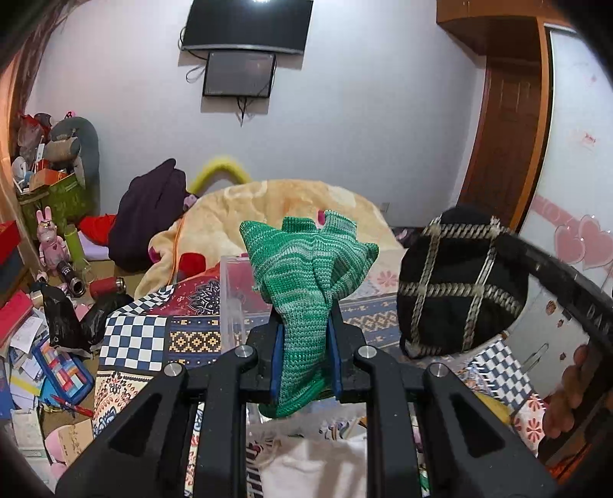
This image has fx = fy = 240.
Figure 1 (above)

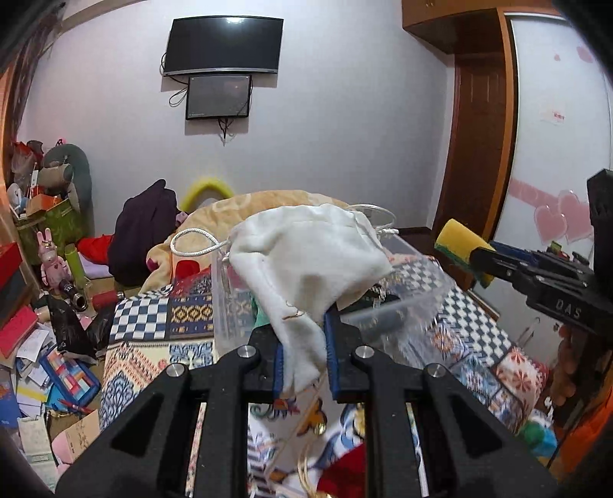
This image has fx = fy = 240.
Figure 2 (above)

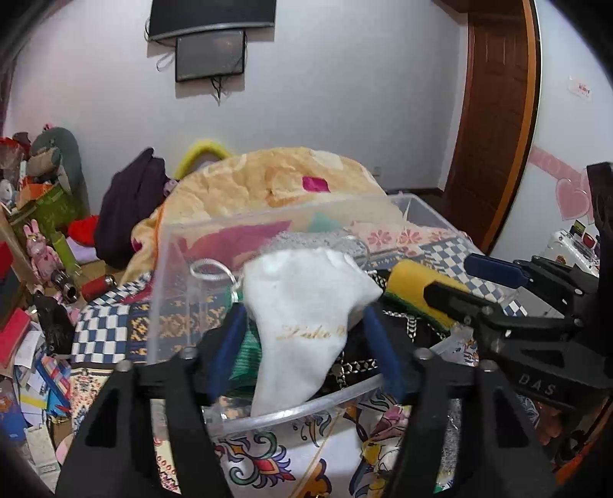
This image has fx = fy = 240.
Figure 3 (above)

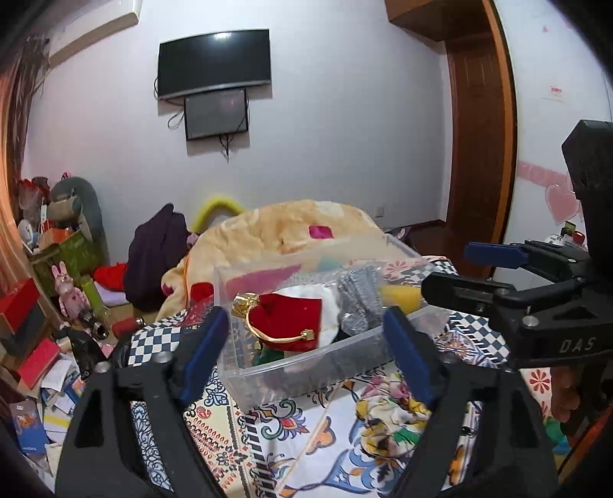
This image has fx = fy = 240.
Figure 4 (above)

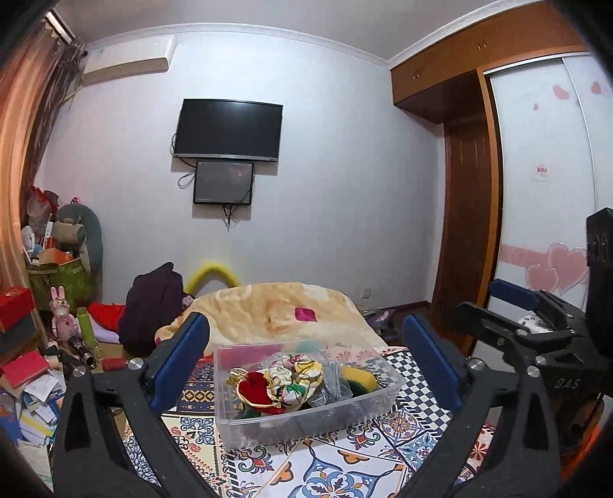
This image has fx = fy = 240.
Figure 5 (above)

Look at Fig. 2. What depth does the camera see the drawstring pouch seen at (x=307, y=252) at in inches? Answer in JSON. {"value_in": 4.4}
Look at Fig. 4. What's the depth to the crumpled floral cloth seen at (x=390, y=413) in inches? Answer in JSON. {"value_in": 6.3}
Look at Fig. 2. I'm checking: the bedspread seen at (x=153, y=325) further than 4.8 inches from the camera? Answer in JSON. {"value": true}
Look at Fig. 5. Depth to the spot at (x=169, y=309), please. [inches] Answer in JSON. {"value_in": 30.3}
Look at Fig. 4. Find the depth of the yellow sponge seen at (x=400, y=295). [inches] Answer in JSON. {"value_in": 9.3}
